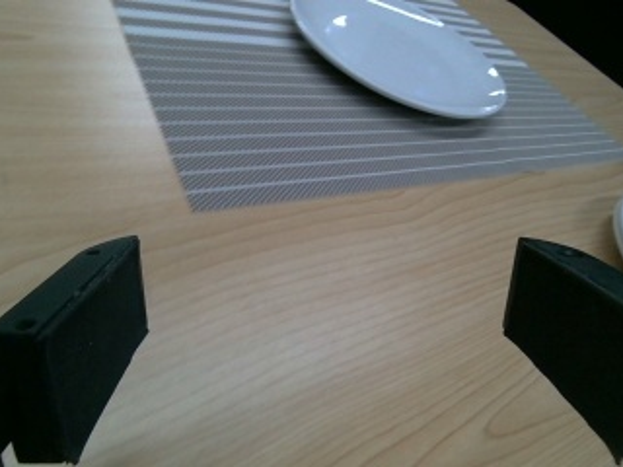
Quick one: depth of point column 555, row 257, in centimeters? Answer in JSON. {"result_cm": 8.5}
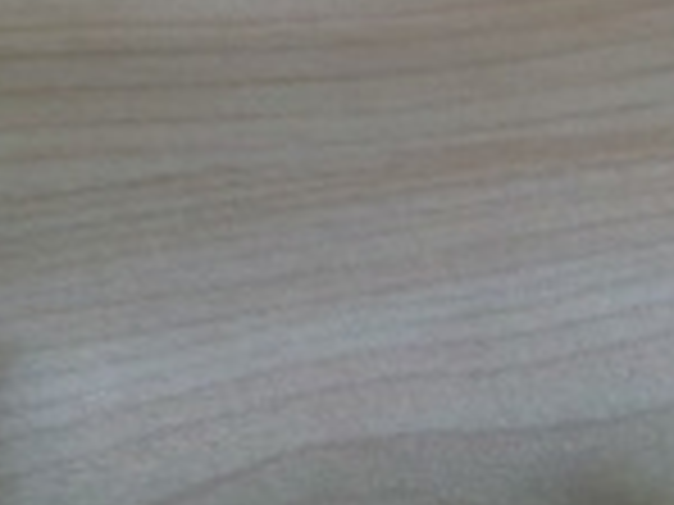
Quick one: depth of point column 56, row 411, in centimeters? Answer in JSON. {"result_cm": 10.5}
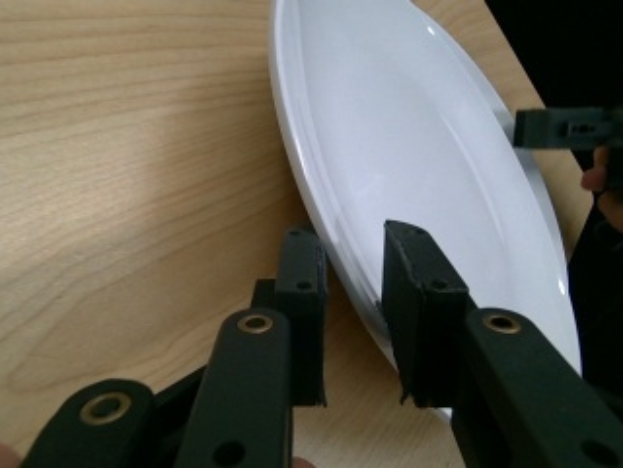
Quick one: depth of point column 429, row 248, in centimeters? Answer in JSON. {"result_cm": 9.0}
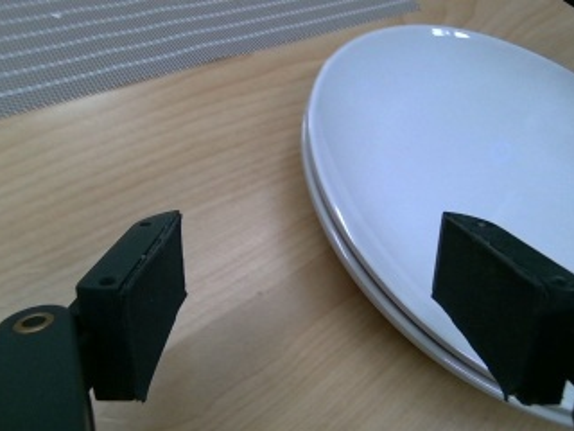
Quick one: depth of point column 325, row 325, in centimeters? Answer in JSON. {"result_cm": 14.6}
